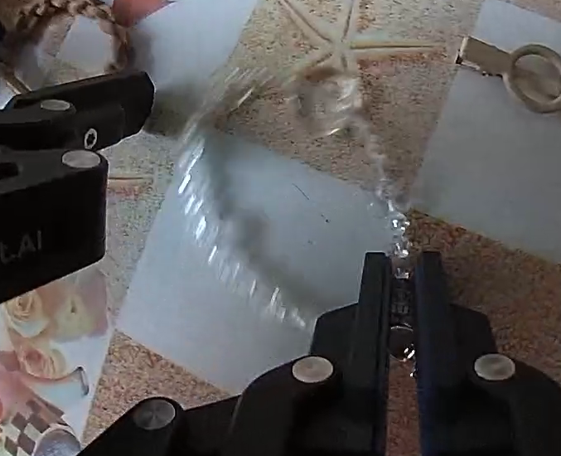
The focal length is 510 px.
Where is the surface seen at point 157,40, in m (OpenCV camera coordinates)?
(-0.040, -0.056, 0.149)

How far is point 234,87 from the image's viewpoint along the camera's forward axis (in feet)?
0.466

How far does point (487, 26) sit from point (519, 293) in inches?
2.95

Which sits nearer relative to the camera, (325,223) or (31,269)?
(31,269)

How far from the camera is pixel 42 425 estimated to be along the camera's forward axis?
0.151 metres

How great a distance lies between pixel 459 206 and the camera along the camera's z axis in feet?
0.411

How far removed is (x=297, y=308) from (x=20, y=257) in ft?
0.246

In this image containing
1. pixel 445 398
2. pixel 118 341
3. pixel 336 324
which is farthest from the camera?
pixel 118 341

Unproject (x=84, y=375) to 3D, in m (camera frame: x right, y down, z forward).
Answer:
(-0.063, 0.047, 0.147)

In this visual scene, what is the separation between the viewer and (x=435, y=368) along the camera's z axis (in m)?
0.081

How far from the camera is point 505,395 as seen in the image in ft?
0.234

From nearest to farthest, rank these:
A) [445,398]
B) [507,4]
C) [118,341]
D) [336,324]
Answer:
[445,398] → [336,324] → [507,4] → [118,341]

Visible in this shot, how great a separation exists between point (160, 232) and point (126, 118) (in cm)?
3.3

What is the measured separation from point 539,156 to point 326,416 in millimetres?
89

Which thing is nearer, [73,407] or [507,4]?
[507,4]

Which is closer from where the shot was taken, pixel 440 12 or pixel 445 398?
pixel 445 398

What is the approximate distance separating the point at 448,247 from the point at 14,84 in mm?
154

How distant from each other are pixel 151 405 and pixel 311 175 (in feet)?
0.252

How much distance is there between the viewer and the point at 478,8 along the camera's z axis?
127 millimetres

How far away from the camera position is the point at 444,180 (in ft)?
0.416

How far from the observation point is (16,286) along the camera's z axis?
0.078 metres

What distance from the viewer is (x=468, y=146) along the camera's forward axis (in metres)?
0.126

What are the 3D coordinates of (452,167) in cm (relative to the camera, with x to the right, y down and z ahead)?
(4.5, -1.5, 12.6)
